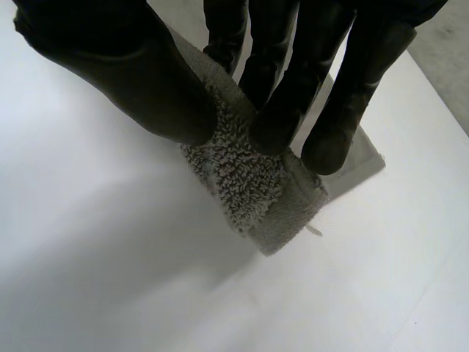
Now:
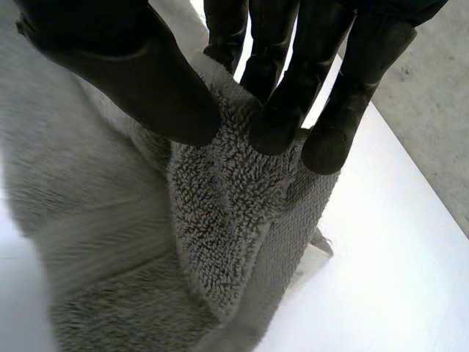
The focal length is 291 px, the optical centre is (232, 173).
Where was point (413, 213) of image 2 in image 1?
[448, 154]
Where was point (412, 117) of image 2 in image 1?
[452, 73]
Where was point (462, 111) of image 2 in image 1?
out of view
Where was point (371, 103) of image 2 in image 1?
[413, 62]
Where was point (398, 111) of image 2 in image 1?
[439, 68]
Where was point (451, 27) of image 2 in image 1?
out of view
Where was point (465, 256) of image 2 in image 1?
out of view
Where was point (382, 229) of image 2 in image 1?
[420, 163]
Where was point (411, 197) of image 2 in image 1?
[447, 142]
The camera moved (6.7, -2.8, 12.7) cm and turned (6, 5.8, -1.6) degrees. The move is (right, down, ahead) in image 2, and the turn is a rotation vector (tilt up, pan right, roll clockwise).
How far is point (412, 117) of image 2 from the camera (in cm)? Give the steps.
Same point in image 1: (452, 73)
Lens distortion: small
With the camera's turn undone = (452, 73) rotated by (-6, -5.8, 1.6) degrees = (406, 117)
Disparity in x = 406 − 412 = -6 px, too small to triangulate
Depth by eye ≈ 54.1 cm
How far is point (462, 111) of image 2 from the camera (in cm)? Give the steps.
Same point in image 1: out of view, so can't triangulate
Depth by eye ≈ 48.8 cm
